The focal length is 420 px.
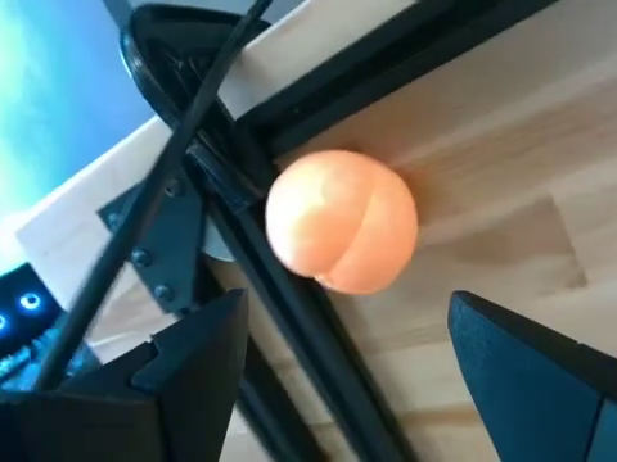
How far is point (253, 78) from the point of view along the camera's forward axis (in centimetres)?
16.4

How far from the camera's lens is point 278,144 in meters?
0.158

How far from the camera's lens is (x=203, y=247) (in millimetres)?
188

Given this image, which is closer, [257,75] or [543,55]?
[543,55]

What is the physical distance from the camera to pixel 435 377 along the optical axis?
19.1cm

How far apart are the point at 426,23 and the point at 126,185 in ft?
0.469

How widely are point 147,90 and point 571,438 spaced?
147 millimetres

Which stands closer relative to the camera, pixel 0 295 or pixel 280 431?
pixel 280 431

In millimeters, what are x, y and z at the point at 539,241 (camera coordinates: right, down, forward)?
(85, 4, 151)

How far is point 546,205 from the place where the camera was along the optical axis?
14.6cm

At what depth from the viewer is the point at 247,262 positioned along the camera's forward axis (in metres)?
0.182

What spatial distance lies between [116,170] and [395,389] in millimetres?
169

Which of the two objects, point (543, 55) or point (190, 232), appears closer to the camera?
point (543, 55)

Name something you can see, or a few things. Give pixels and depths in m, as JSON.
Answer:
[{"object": "small peach-orange ball", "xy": [342, 221], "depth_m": 0.135}]

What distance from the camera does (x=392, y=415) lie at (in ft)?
0.682

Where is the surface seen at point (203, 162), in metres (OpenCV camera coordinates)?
(-0.038, -0.025, 0.151)

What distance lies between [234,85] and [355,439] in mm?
171

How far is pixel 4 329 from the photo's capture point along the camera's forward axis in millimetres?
1309
